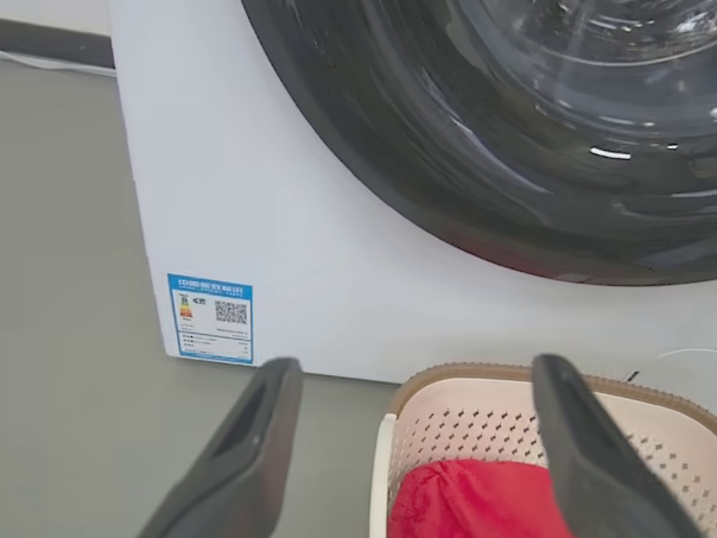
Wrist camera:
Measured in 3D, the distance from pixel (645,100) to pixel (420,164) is 5.9 inches.
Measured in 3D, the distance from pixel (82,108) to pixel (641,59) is 29.2 inches.
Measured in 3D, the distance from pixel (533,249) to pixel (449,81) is 5.2 inches.
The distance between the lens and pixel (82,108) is 33.0 inches.
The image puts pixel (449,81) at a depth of 13.2 inches.
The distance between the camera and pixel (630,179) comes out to 14.2 inches.
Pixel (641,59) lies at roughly 13.8 inches from the camera.
